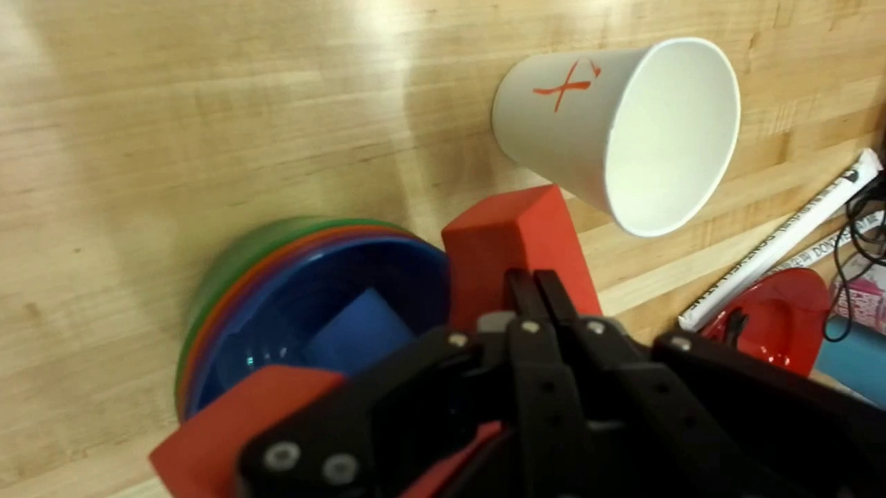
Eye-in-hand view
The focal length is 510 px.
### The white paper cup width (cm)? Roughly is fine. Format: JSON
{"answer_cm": 7}

